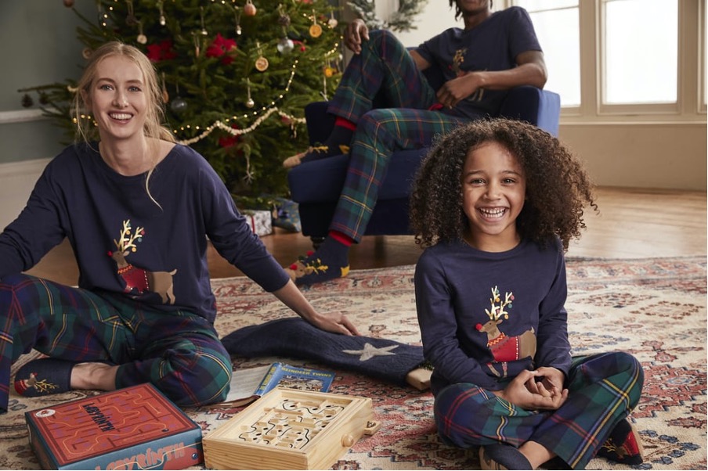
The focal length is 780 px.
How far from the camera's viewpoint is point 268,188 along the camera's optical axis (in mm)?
4492

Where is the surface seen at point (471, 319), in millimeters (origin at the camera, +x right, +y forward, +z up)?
(212, 1398, -152)

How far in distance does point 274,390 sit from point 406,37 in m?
3.97

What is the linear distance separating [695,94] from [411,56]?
6.82ft

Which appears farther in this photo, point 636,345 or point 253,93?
point 253,93

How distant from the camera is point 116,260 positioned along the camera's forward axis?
177 centimetres

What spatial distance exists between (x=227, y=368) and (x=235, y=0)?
2.80 meters

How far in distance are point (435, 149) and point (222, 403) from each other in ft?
2.33

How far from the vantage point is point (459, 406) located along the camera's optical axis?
129cm

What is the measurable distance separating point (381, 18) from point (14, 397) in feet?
12.6

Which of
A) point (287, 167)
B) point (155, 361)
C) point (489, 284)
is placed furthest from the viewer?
point (287, 167)

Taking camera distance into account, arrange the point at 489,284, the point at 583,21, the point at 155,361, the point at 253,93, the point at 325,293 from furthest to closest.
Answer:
1. the point at 583,21
2. the point at 253,93
3. the point at 325,293
4. the point at 155,361
5. the point at 489,284

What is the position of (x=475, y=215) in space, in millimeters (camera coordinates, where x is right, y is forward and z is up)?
(218, 1396, 36)

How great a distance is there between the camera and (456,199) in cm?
142

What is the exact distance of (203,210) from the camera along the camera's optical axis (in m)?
1.81

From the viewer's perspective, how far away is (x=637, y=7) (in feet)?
15.3

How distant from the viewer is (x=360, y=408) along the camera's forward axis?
1443 mm

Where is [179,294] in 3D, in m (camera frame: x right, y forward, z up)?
(-0.40, 1.78, -0.14)

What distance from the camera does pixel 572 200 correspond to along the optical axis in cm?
145

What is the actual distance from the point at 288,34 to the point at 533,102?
2193 mm

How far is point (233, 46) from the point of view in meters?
3.95

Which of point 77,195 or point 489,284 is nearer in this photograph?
point 489,284

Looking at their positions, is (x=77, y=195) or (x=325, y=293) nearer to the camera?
(x=77, y=195)
